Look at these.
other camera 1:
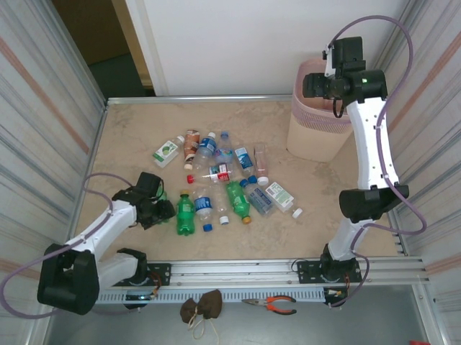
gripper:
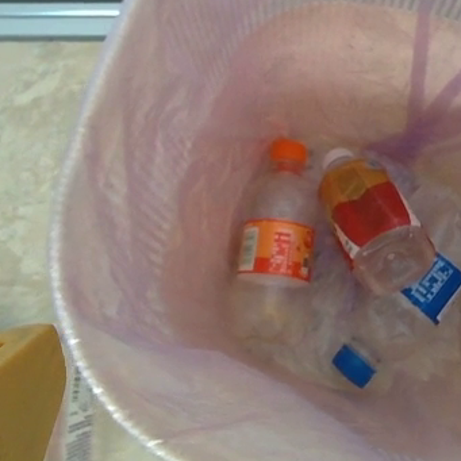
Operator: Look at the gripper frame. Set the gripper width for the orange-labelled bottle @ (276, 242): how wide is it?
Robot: About 2.1 inches.
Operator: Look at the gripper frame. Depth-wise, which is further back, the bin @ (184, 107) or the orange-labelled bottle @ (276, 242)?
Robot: The orange-labelled bottle.
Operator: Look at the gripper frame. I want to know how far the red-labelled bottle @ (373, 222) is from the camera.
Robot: About 14.3 inches.
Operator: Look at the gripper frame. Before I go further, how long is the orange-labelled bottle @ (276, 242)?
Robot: About 6.4 inches.
